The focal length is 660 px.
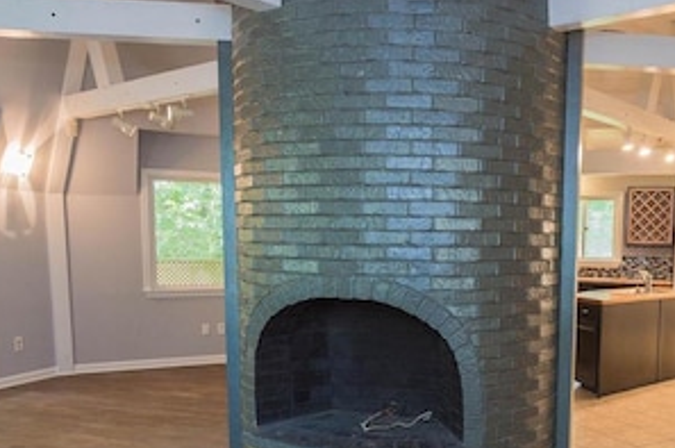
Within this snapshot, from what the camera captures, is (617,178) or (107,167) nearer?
(107,167)

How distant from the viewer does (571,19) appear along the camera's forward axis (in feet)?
10.8

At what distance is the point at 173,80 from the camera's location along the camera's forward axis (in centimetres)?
533

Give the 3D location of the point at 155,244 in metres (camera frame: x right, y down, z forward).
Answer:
(-1.89, 0.27, 7.85)

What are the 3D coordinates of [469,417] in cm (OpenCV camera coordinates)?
(66, 97, 317)

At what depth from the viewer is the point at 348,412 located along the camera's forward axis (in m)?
4.07

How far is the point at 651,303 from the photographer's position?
6.17m

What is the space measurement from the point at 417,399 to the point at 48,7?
284cm

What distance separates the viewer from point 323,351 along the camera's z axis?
4196 mm

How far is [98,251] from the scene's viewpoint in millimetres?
7613

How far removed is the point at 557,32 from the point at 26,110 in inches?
199

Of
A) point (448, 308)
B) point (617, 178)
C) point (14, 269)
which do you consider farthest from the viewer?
point (617, 178)

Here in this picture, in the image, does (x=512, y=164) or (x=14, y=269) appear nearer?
(x=512, y=164)

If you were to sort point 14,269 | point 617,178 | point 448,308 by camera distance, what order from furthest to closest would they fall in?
point 617,178 > point 14,269 > point 448,308

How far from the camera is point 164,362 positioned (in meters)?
7.79

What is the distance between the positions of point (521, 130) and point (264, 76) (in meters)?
1.32

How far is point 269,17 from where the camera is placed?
3.58 meters

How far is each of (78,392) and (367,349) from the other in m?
3.59

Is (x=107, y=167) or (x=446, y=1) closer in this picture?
(x=446, y=1)

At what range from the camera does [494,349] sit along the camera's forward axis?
3.19 metres

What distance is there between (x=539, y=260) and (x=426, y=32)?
1.25 meters

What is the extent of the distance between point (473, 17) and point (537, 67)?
1.41 feet

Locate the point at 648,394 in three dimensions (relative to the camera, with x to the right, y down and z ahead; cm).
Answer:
(300, 163, 579)
